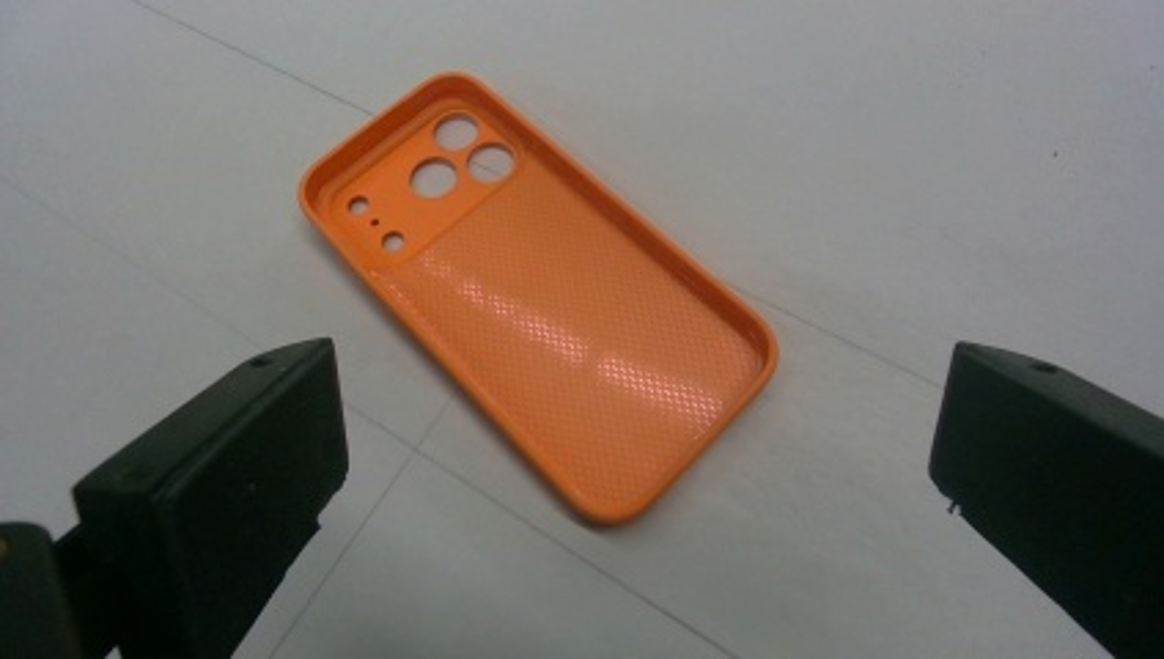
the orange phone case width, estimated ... 7.6 cm
